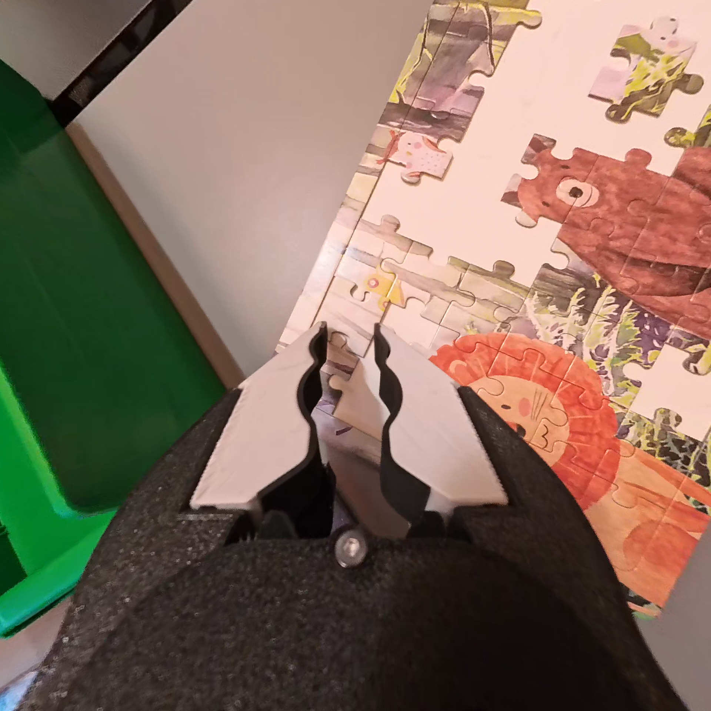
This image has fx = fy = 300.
How far away does point (393, 236) sit from the point where this was shot?
Answer: 158 millimetres
Checking: how far is point (316, 367) from my camera right now?
Answer: 102 millimetres
What is the distance between point (68, 560) and point (521, 404), measured point to point?
Answer: 217 millimetres
